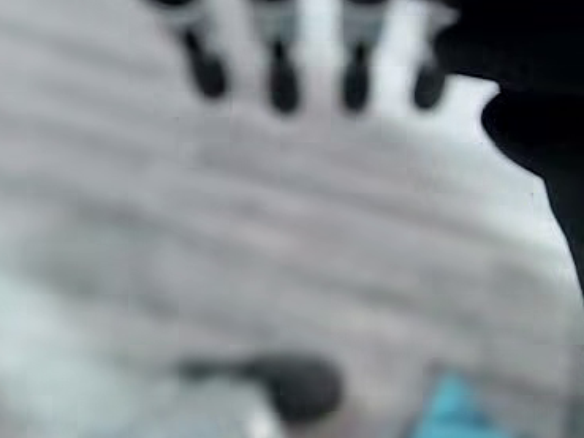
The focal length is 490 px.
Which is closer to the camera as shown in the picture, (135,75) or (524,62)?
(524,62)

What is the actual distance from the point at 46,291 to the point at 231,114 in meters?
0.279

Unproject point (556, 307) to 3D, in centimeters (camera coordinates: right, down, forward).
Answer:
(31.3, 10.5, 56.6)

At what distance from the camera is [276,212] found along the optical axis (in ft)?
1.905

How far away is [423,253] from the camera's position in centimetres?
57.4

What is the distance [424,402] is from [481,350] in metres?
0.088

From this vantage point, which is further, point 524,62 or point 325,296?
point 325,296

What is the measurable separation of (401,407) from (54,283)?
398 millimetres

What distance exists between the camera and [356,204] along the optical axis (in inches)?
23.00

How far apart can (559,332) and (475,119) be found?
277 mm

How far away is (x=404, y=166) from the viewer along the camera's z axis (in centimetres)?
59.4

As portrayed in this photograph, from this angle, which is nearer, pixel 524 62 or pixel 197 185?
pixel 524 62

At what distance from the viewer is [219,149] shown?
1.948 ft

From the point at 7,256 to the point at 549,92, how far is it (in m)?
0.607

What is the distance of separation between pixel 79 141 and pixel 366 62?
0.509 meters

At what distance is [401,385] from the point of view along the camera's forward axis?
548 mm

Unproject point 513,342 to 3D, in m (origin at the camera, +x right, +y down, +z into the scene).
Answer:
(0.256, 0.143, 0.558)

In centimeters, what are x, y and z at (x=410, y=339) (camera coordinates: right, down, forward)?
(13.5, 13.6, 55.6)

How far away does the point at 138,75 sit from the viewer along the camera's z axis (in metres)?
0.608

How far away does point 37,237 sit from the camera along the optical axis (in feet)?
1.883

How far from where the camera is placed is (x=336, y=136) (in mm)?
599
